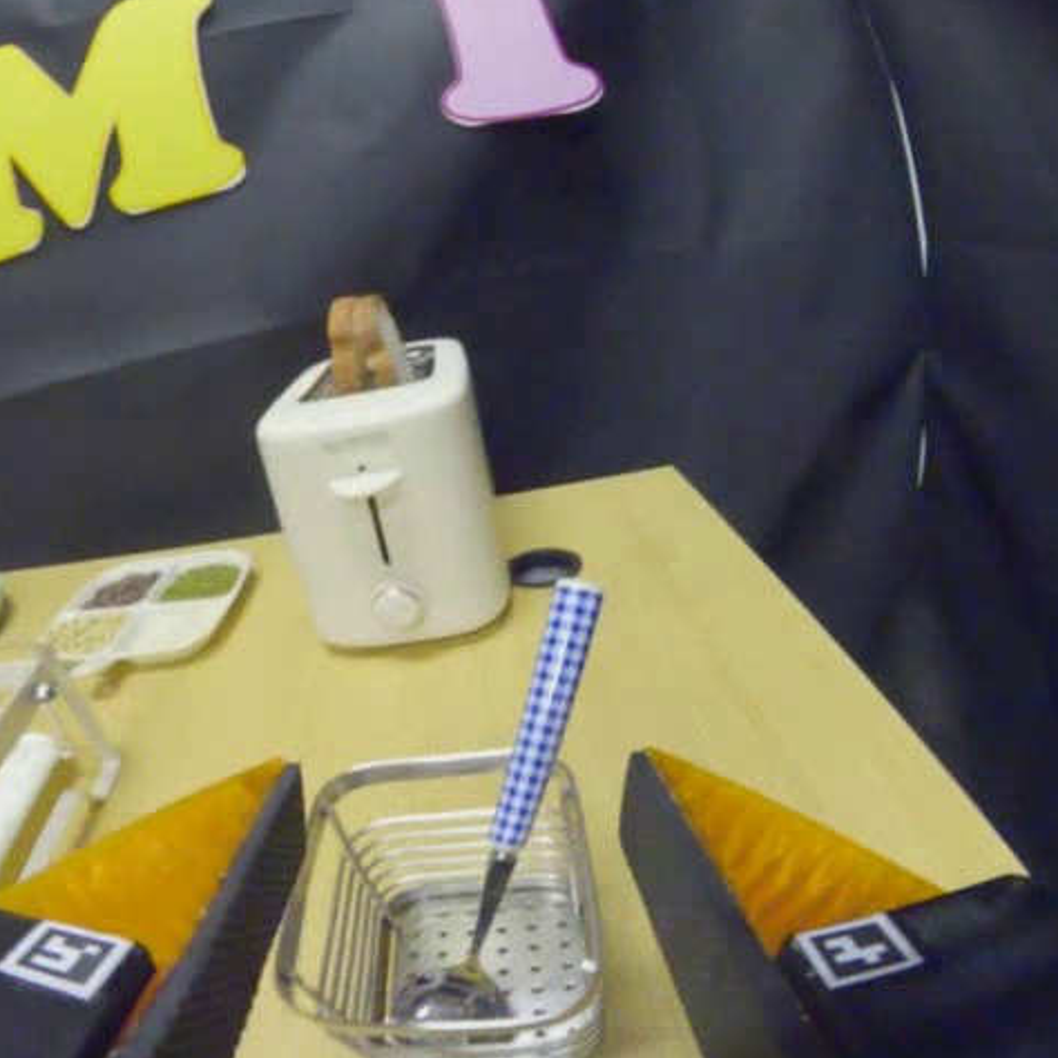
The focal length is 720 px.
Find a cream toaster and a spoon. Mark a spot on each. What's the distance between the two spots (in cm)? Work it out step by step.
Cream toaster: at (378, 469), depth ~ 37.2 cm
Spoon: at (576, 599), depth ~ 16.6 cm
Difference across the image ~ 8.2 cm
Depth difference = 37.2 - 16.6 = 20.6 cm
Total distance = sqrt(difference across the image**2 + depth difference**2) = sqrt(8.2**2 + 20.6**2) = 22.2 cm
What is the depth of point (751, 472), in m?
0.731
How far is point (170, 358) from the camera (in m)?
0.669
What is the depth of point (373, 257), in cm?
64.7
